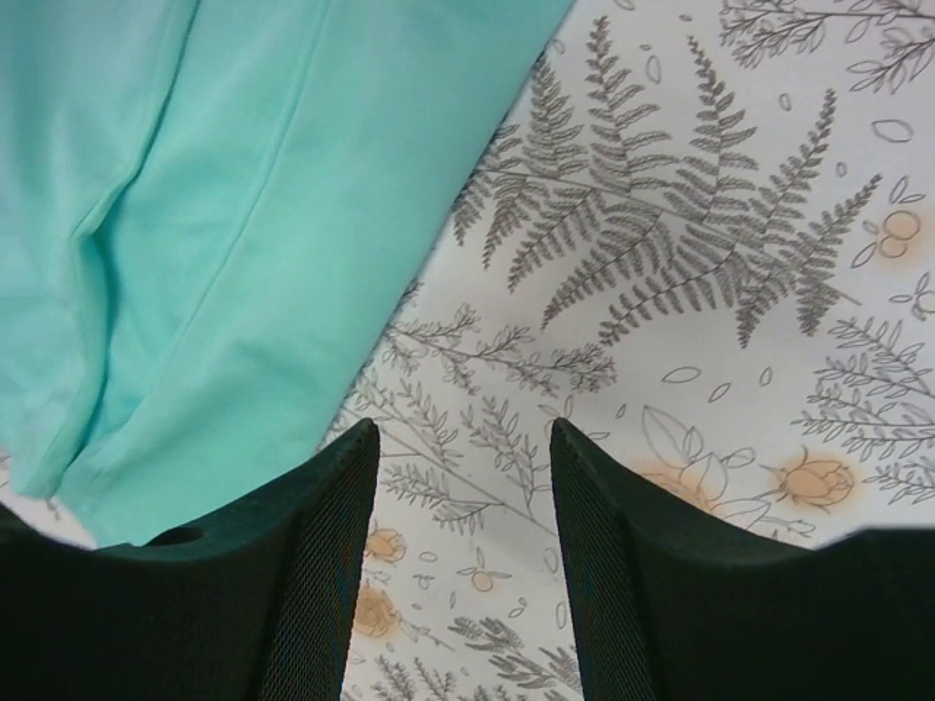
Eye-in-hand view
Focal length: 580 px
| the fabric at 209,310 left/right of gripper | left |
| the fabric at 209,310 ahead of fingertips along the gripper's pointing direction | 10.2 centimeters |
